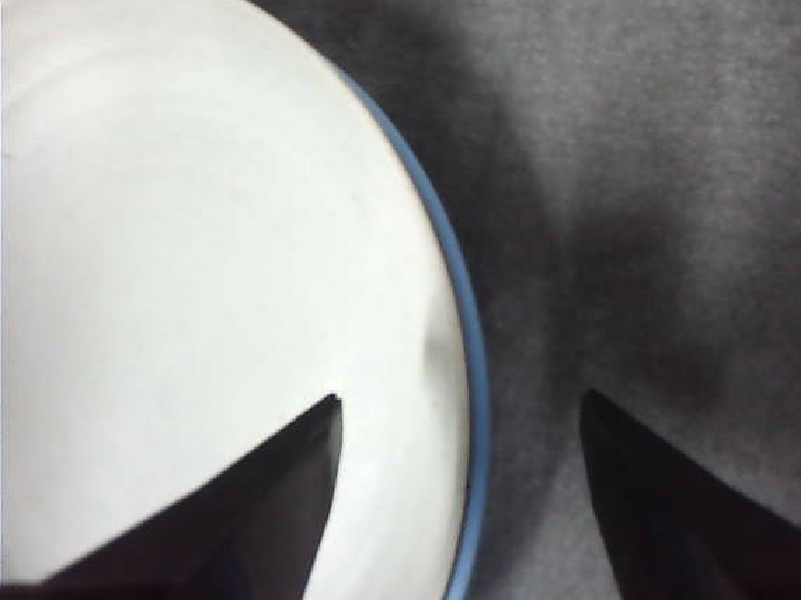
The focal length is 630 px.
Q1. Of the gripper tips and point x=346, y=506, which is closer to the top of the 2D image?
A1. The gripper tips

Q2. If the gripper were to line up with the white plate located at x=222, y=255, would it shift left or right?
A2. Left

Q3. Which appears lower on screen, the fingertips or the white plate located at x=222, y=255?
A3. The fingertips

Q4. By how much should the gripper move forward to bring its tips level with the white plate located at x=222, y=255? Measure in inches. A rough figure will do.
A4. 2 in

